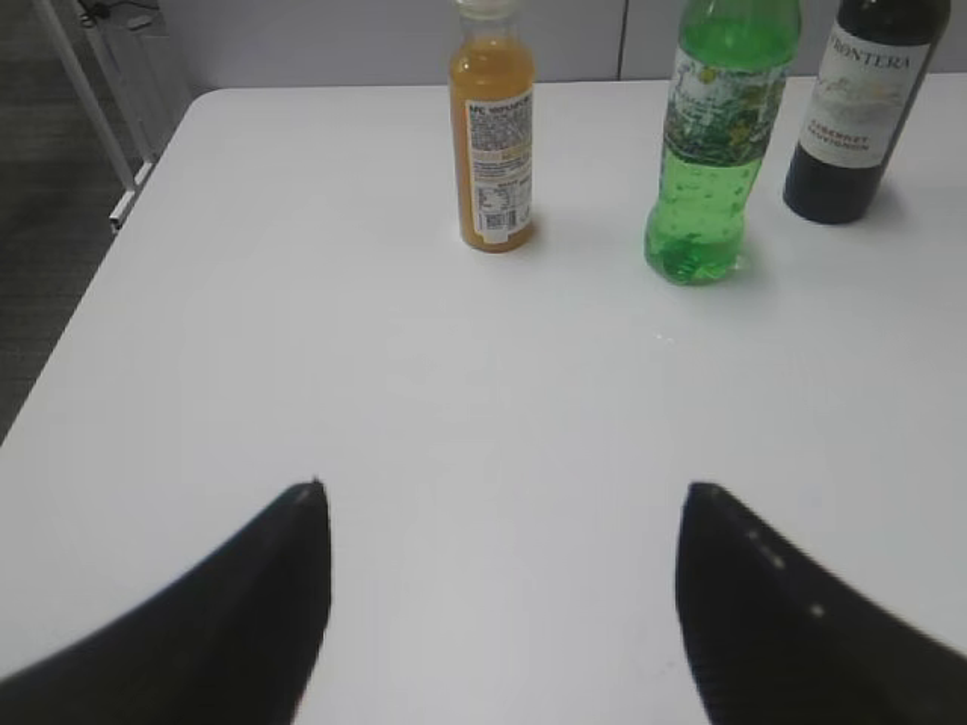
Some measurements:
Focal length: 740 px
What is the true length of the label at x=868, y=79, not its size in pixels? 8.1 cm
